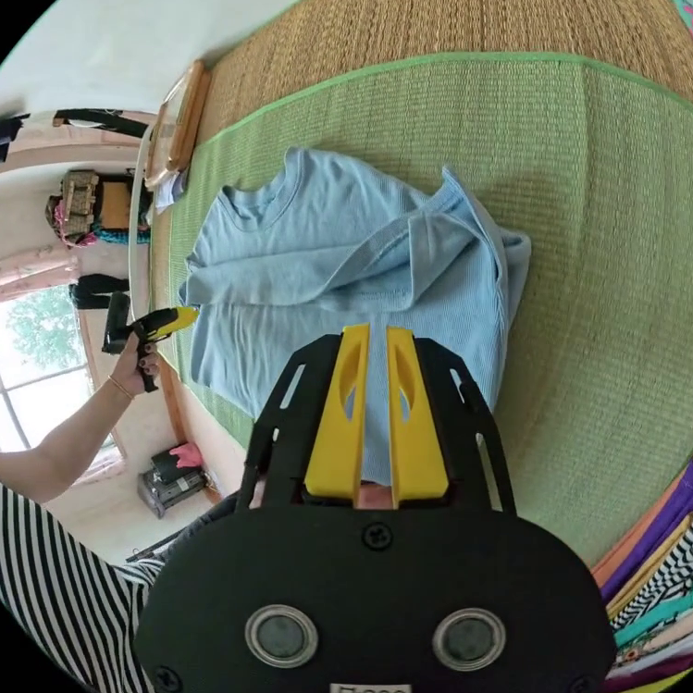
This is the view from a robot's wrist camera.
> At what distance from the camera does the point at (177, 352) appear? No need to be exact. Write numbers in words.
eight hundred forty-five millimetres
> Where along the depth axis is the point at (242, 299), counting from the camera? No need to be exact. Write numbers in words.
four hundred sixty-two millimetres
> Estimate depth: the point at (493, 296). No need to be exact. Write numbers in words.
one hundred ninety-eight millimetres
